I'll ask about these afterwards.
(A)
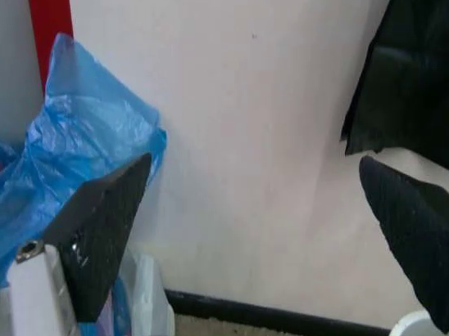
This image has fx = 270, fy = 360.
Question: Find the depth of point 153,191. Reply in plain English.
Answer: It's about 51.9 cm away.

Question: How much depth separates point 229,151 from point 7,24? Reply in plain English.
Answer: Approximately 13.3 cm.

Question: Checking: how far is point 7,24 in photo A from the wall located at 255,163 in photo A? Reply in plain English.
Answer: Somewhere around 61.1 cm.

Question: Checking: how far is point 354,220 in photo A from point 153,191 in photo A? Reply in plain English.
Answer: 39.4 cm

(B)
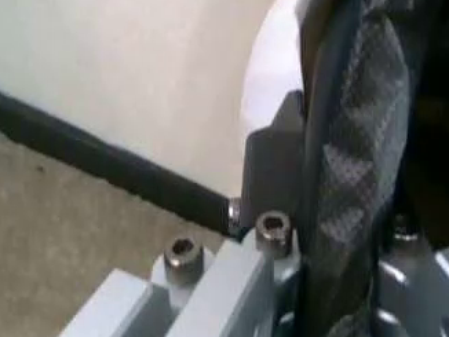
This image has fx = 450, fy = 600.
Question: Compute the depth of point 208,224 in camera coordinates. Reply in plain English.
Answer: Point 208,224 sits about 59.4 cm away.

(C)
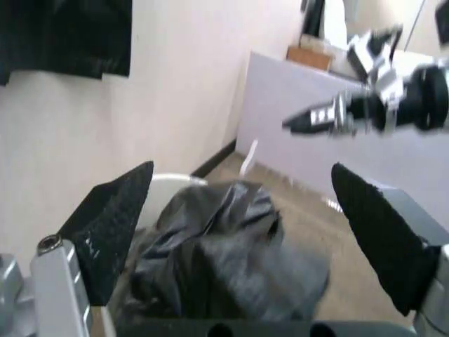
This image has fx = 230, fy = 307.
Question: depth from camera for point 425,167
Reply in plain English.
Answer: Maybe 89.7 cm.

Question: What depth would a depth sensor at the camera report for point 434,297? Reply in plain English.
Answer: That's 7.1 cm.

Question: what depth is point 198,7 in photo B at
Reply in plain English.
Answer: It's about 41.0 cm away.

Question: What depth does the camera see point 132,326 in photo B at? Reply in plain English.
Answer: Roughly 7.8 cm.

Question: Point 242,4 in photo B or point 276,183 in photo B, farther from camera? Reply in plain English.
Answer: Point 242,4 in photo B, I'd say.

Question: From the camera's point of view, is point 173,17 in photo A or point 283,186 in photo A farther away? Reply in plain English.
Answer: The farther one is point 283,186 in photo A.

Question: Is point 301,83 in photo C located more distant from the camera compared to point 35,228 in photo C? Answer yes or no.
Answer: yes

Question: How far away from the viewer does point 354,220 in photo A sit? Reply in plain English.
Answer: About 50.8 cm from the camera.

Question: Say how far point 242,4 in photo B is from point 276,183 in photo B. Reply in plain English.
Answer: Around 31.4 cm.

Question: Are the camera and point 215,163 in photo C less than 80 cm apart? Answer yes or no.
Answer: no

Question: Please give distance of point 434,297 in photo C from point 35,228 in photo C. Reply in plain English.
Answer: Roughly 57.5 cm in a straight line.

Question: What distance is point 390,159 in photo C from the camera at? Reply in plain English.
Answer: Approximately 94.5 cm.

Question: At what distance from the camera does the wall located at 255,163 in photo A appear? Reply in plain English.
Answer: Roughly 47.7 cm.

